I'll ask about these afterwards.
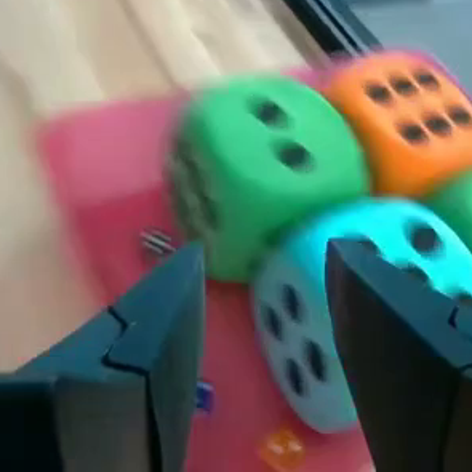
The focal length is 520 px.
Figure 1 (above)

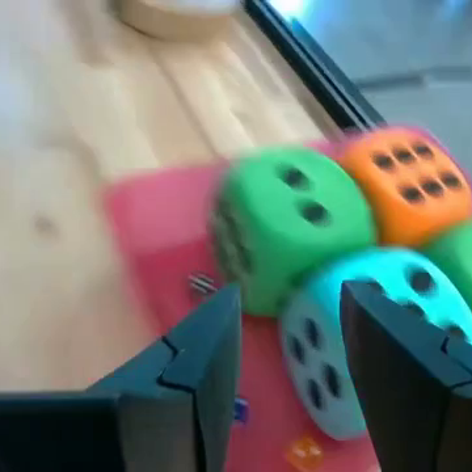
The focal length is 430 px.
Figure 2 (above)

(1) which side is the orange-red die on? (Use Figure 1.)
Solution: right
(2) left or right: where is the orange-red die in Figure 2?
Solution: right
